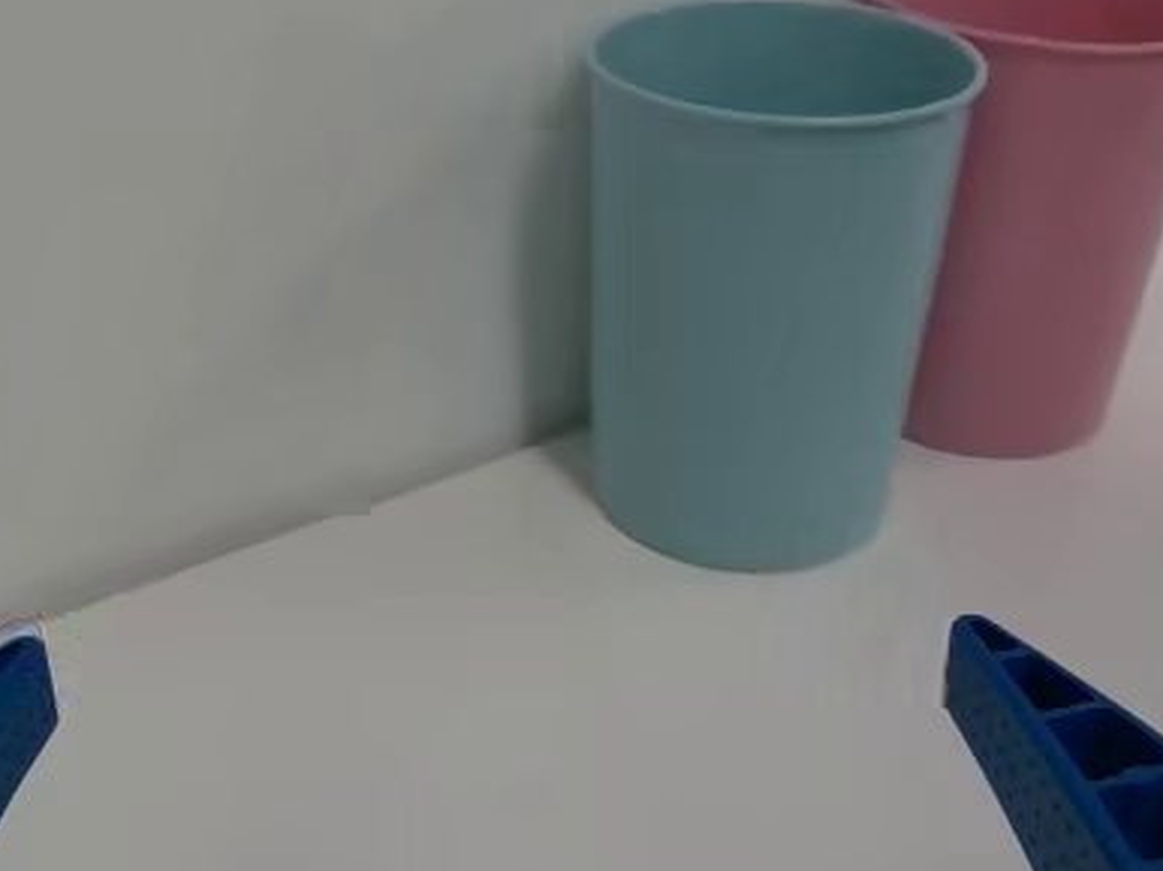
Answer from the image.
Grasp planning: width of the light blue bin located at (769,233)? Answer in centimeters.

I'd estimate 14.3 centimeters.

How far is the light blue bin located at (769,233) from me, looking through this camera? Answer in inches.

Depth: 18.1 inches.

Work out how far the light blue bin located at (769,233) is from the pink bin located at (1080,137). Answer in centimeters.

It comes to 17.4 centimeters.

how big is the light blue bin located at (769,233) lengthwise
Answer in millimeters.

That's around 264 millimeters.

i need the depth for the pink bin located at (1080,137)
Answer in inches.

That's 20.7 inches.

